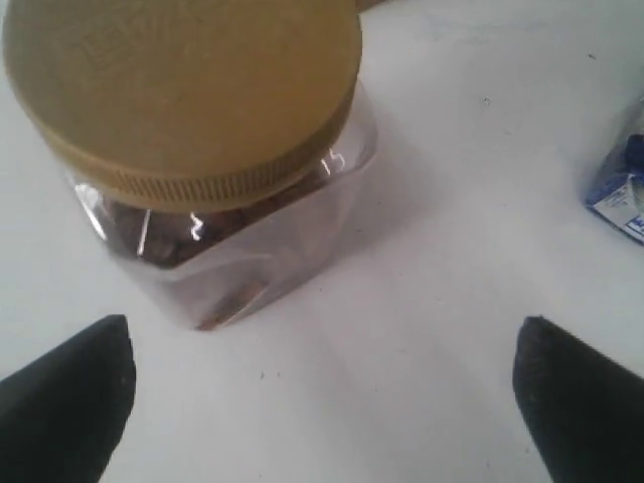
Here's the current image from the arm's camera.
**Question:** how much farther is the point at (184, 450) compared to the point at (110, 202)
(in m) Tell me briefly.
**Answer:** Around 0.099 m, I think.

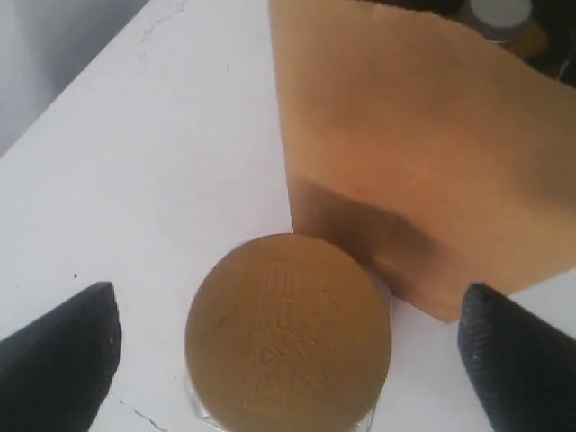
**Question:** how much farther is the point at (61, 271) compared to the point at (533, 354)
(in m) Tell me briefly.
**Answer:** Around 0.293 m, I think.

